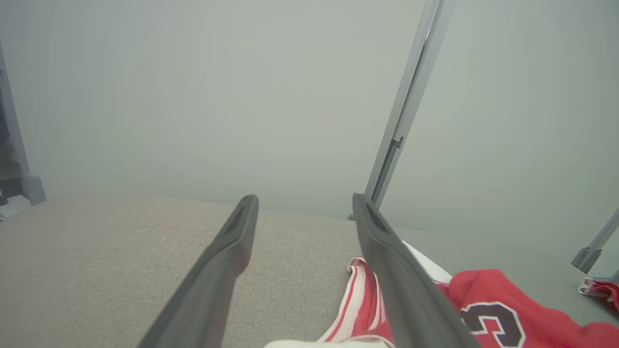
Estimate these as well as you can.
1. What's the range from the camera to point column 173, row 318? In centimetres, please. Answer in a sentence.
From the lens, point column 173, row 318 is about 5.5 cm away.
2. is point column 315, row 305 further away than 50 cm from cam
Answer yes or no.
No.
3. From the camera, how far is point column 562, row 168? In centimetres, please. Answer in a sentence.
The depth of point column 562, row 168 is 75.7 cm.
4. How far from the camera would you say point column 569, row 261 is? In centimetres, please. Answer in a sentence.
From the lens, point column 569, row 261 is about 93.5 cm away.
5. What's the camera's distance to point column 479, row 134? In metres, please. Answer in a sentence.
The camera sees point column 479, row 134 at a depth of 0.695 m.
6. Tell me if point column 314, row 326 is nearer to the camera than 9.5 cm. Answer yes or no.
No.
